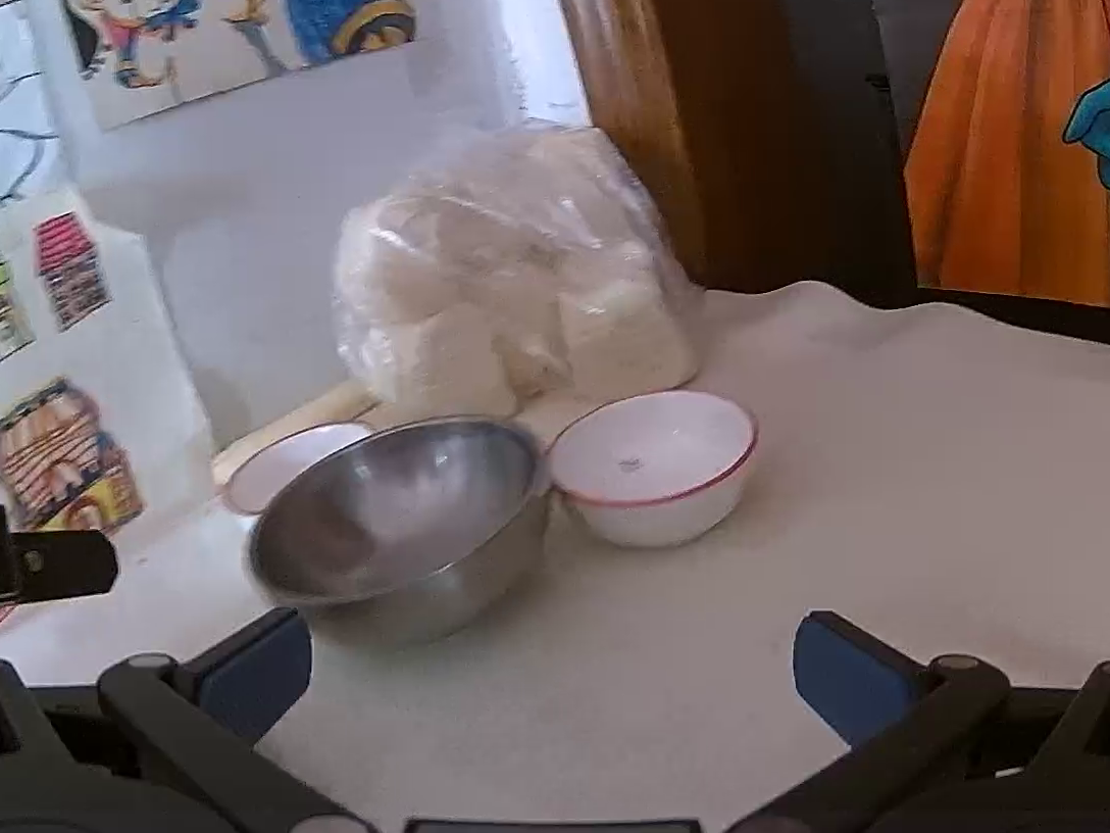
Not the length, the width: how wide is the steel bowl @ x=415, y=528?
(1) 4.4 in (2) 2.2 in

(1)

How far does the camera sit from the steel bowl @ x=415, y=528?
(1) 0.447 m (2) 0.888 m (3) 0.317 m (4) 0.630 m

(3)

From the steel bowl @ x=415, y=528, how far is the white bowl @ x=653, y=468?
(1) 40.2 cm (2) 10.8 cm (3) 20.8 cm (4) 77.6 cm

(2)

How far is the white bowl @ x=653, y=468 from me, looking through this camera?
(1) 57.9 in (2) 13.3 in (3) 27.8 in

(2)

